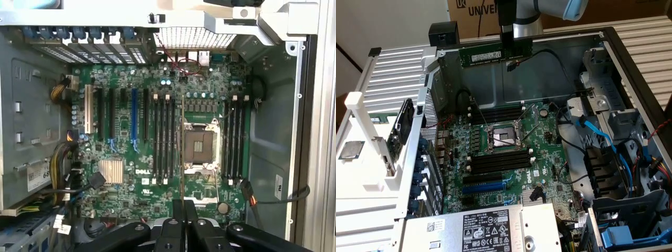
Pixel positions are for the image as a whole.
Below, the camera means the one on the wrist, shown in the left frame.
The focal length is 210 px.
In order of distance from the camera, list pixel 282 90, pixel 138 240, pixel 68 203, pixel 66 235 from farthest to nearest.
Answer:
pixel 66 235 → pixel 68 203 → pixel 282 90 → pixel 138 240

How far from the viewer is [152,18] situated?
0.705ft

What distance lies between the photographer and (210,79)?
0.370 metres

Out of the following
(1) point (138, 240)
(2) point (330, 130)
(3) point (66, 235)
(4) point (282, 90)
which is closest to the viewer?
(1) point (138, 240)

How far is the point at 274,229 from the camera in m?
0.259

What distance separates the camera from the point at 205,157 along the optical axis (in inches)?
14.86

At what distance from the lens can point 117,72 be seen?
0.372 metres

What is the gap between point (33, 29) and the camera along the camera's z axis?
24.4 centimetres

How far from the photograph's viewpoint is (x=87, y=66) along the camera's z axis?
1.223 ft

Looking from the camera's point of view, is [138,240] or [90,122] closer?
[138,240]

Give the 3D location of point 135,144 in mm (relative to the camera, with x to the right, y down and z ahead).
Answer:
(-56, 28, 366)

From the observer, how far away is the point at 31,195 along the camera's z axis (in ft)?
0.947

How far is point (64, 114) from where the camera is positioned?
1.195 feet

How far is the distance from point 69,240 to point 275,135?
0.395 metres

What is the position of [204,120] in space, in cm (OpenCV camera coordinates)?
(6.6, -1.5, 37.5)

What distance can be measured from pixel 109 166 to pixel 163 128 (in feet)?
0.395

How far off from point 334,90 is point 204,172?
0.225 metres

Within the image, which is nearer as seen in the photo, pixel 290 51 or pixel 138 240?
pixel 138 240

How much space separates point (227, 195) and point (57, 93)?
337 mm

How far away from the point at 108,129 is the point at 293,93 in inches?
11.64

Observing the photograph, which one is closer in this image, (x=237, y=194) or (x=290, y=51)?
(x=290, y=51)

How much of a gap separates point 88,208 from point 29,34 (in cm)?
30.0

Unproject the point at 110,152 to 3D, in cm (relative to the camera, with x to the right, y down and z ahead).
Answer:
(-10.5, 4.6, 38.3)
